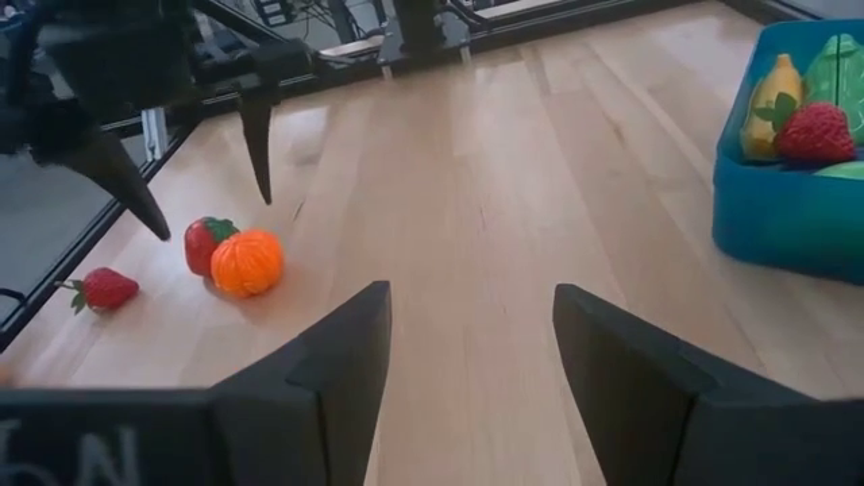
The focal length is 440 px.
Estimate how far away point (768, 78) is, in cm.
29.9
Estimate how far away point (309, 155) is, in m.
0.486
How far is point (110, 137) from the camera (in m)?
0.258
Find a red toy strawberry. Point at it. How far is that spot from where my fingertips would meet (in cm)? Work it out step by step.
Where the fingertips would meet: pixel (472, 316), depth ~ 10.9 cm
Red toy strawberry: pixel (105, 289), depth ~ 34.8 cm
Forward = object depth - fingertip depth = 34.8 - 10.9 = 23.9 cm
Right of the fingertips ~ -27.1 cm
Down from the fingertips ~ 2.0 cm
Distance = sqrt(forward**2 + right**2 + down**2) = sqrt(23.9**2 + (-27.1)**2 + 2.0**2) = 36.2 cm
